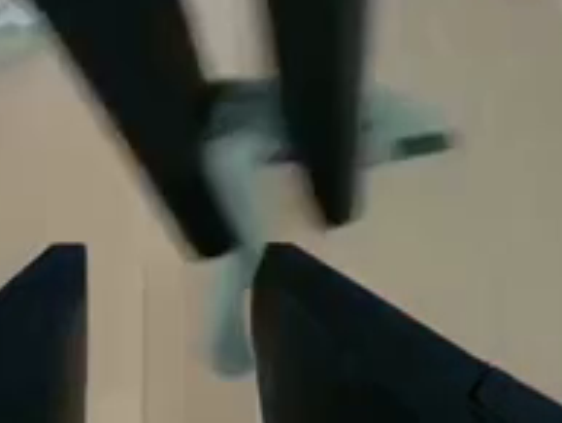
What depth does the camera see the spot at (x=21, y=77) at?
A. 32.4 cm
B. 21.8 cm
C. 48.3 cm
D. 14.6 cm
C
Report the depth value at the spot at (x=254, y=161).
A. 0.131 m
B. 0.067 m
A
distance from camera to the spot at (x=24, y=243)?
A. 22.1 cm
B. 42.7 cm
B
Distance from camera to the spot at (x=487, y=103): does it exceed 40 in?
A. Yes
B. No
B
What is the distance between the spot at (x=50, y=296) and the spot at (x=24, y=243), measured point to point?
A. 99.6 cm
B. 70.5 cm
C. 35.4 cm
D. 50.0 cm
C
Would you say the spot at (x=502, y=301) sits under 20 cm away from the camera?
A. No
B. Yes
A
